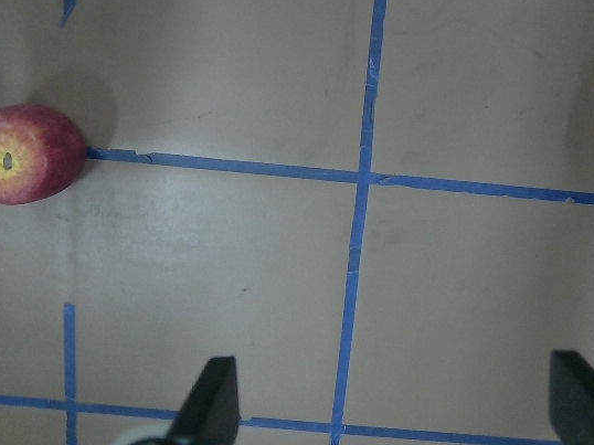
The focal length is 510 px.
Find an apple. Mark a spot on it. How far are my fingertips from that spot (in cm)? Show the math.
Where the fingertips would meet: pixel (390, 364), depth: about 16.0 cm
Apple: pixel (39, 141), depth: about 36.7 cm
Ahead = object depth - fingertip depth = 36.7 - 16.0 = 20.7 cm
Right of the fingertips: about -23.6 cm
Down from the fingertips: about -8.5 cm
Distance = sqrt(ahead^2 + right^2 + down^2) = sqrt(20.7^2 + (-23.6)^2 + (-8.5)^2) = 32.5 cm
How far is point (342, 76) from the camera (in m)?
0.410
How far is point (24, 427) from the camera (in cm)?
47.4
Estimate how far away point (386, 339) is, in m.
0.457
